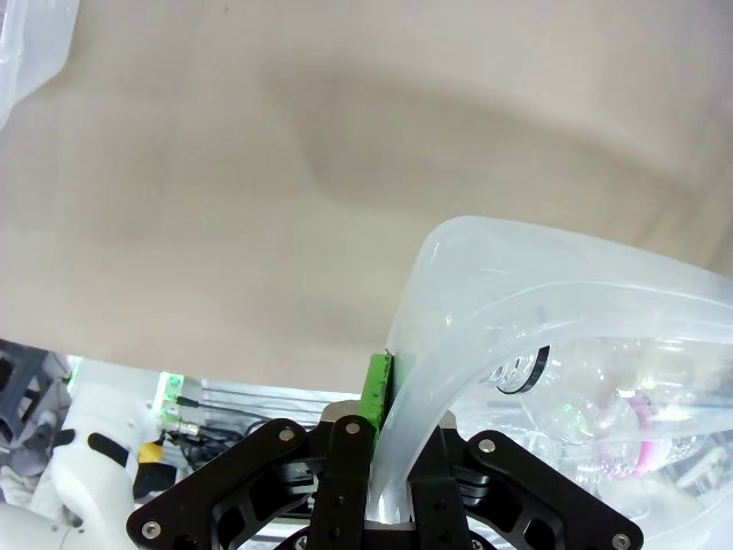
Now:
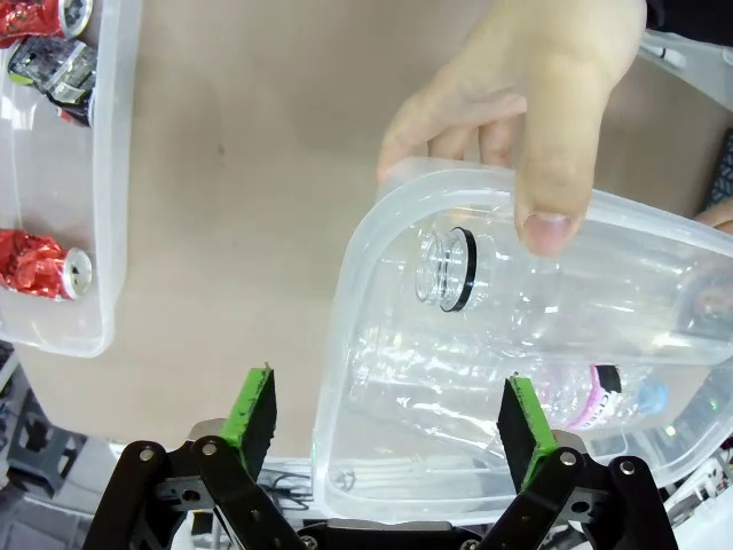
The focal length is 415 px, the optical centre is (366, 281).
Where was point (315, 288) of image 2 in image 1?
[341, 87]
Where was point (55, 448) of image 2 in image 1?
[16, 387]
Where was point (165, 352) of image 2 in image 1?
[102, 196]
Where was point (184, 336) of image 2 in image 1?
[132, 166]
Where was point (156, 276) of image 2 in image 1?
[105, 64]
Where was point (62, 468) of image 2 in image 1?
[24, 411]
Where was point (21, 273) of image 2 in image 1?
out of view
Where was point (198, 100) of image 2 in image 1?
out of view
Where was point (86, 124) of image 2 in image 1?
out of view
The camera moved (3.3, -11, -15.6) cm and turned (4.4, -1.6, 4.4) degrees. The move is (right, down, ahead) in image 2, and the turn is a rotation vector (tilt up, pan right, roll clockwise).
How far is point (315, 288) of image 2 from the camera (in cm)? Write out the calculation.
Same point in image 1: (341, 87)
Lens distortion: too large to triangulate
Depth by eye ≈ 41.2 cm
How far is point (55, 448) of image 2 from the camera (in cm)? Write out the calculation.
Same point in image 1: (16, 387)
Lens distortion: too large to triangulate
Depth by eye ≈ 154.0 cm
